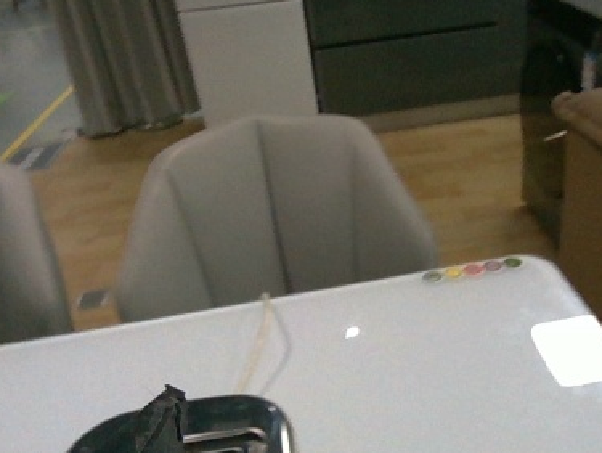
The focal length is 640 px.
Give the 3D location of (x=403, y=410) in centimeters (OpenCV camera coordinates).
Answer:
(10.7, 19.0, 64.7)

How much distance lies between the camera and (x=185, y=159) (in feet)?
3.299

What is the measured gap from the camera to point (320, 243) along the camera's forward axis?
1.022m

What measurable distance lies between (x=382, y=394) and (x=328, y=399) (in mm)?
59

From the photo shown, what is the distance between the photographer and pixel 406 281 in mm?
843

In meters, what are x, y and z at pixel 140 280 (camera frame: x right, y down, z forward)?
(-0.224, 0.077, 0.925)

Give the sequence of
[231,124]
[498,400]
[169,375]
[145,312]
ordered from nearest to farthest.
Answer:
1. [498,400]
2. [169,375]
3. [145,312]
4. [231,124]

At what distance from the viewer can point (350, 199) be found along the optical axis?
39.28 inches

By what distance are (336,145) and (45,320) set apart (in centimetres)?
49.6

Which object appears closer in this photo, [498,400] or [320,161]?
[498,400]

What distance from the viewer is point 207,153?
1.012 meters

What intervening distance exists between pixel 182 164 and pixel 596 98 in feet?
3.577

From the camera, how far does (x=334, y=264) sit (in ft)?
3.365

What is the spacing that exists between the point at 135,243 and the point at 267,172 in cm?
22.7

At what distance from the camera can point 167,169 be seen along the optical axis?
1.001 m

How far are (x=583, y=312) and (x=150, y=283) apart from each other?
1.929ft

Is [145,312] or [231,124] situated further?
[231,124]

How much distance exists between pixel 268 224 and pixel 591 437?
0.598 metres

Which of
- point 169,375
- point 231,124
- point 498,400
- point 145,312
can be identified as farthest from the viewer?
point 231,124

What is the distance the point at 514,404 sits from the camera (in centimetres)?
62.7

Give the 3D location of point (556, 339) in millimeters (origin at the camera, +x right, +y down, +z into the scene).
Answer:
(291, 129, 698)

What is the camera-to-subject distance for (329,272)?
1031 mm
